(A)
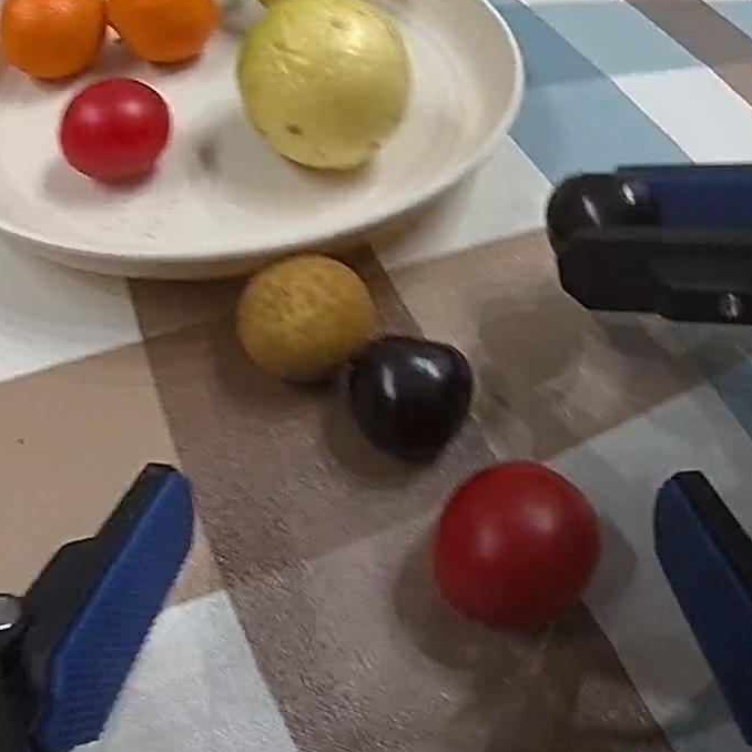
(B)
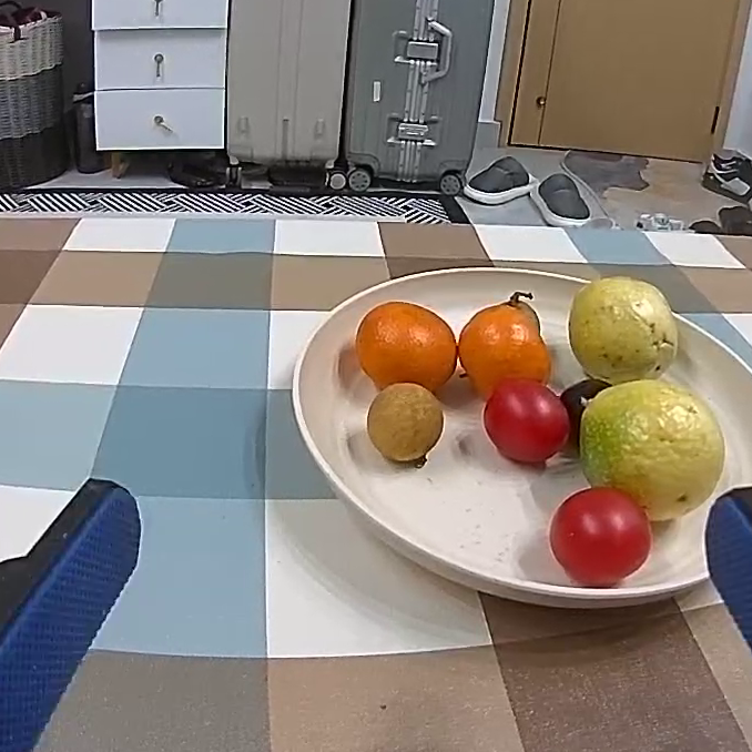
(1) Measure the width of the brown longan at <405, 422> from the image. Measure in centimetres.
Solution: roughly 3.2 centimeters
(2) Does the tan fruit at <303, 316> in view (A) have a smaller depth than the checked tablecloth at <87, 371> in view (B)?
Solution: yes
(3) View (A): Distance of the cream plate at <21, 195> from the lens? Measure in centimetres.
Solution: roughly 20.6 centimeters
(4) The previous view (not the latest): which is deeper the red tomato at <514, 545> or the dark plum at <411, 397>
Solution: the dark plum
